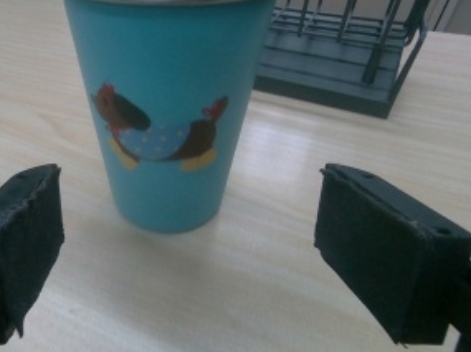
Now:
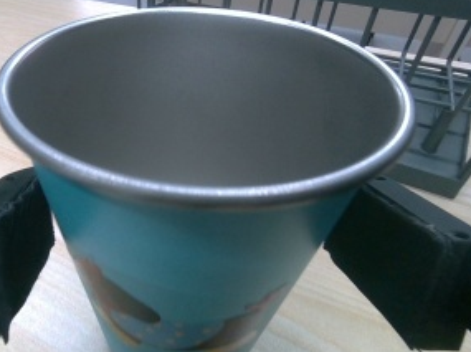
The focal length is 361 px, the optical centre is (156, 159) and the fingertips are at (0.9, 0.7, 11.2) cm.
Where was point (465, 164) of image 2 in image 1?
[392, 90]
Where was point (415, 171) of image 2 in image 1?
[358, 98]
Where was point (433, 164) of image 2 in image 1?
[371, 92]
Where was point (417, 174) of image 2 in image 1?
[359, 101]
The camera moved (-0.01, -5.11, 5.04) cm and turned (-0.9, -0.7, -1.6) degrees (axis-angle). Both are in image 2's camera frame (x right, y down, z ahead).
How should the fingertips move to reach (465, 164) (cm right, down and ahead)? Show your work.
Same point in image 1: (392, 90)
Lens distortion: small
With the camera's turn undone = (392, 90) rotated by (0.9, 0.7, 1.6) degrees = (401, 90)
Parallax in y = 90 - 164 = -74 px
Pixels from centre = 90 - 159 = -69 px
Depth = (focal length · move down - pixels from centre · move ahead) / parallax = (361 · (-5.11) - (-69) · 5.04) / (-74) = (-1844.71 - (-347.76)) / (-74) = -1496.95 / (-74) = 20.2 cm
Right of the camera ≈ 17.5 cm
Down from the camera ≈ 0.3 cm
From the fingertips = (right, down, depth) - fingertips = (17.5, 0.3, 20.2) - (0.9, 0.7, 11.2) = (16.6, -0.4, 9.0) cm
Between the fingers? no
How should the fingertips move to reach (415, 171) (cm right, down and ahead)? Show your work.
Same point in image 1: (358, 98)
Lens distortion: small
With the camera's turn undone = (358, 98) rotated by (0.9, 0.7, 1.6) degrees = (366, 97)
Parallax in y = 97 - 171 = -74 px
Pixels from centre = 97 - 159 = -62 px
Depth = (focal length · move down - pixels from centre · move ahead) / parallax = (361 · (-5.11) - (-62) · 5.04) / (-74) = (-1844.71 - (-312.48)) / (-74) = -1532.23 / (-74) = 20.7 cm
Right of the camera ≈ 15.0 cm
Down from the camera ≈ 0.6 cm
From the fingertips = (right, down, depth) - fingertips = (15.0, 0.6, 20.7) - (0.9, 0.7, 11.2) = (14.1, -0.1, 9.5) cm
Between the fingers? no
